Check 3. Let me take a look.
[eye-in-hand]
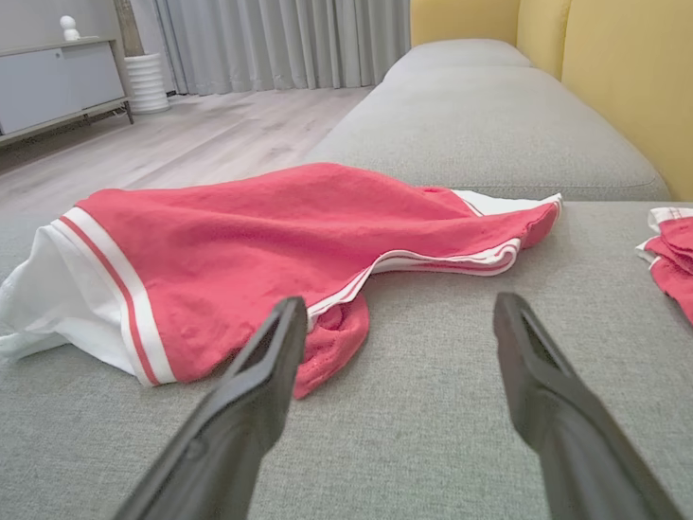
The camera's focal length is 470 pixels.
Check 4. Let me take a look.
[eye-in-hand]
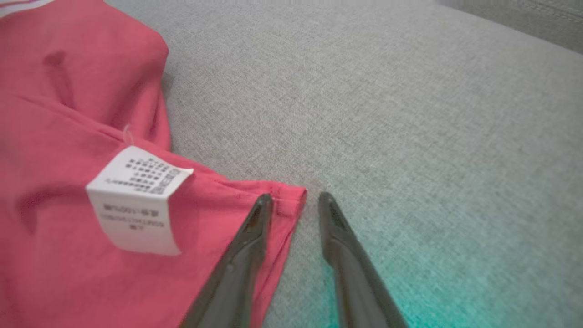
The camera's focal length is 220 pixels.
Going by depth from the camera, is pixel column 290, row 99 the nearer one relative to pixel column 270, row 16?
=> yes
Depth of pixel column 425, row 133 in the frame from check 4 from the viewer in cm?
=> approximately 10.6 cm
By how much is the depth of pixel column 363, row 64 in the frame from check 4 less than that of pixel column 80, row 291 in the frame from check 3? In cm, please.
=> 13.4 cm
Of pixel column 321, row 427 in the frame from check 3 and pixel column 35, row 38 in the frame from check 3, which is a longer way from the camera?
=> pixel column 35, row 38 in the frame from check 3
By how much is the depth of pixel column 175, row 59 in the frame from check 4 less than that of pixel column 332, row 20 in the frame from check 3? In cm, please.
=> 332.2 cm
